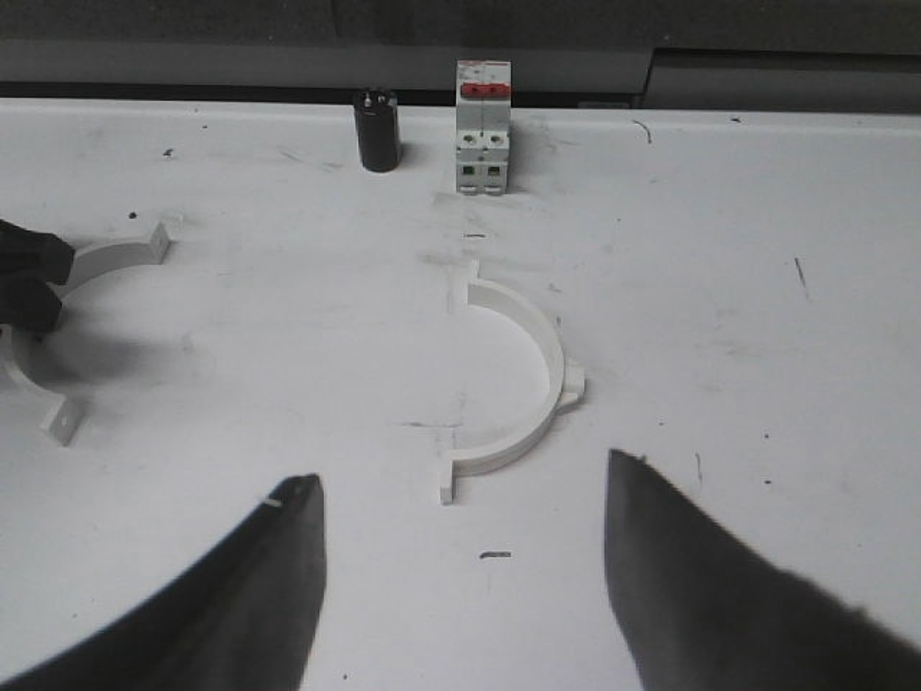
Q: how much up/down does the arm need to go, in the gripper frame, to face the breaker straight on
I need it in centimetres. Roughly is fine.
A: Up 6 cm.
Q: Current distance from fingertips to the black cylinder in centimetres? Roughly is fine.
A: 40 cm.
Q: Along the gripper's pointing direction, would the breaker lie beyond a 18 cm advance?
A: Yes.
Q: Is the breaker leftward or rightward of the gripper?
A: Right.
